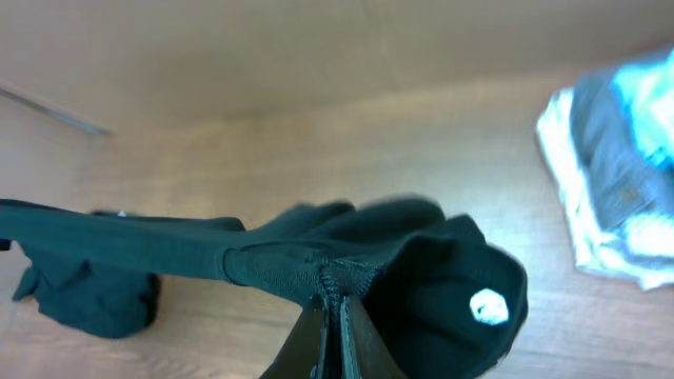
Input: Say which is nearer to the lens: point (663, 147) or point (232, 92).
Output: It looks like point (663, 147) is nearer.
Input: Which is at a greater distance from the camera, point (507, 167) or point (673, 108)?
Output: Point (507, 167) is further away.
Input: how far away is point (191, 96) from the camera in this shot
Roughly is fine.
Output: 76 cm or so.
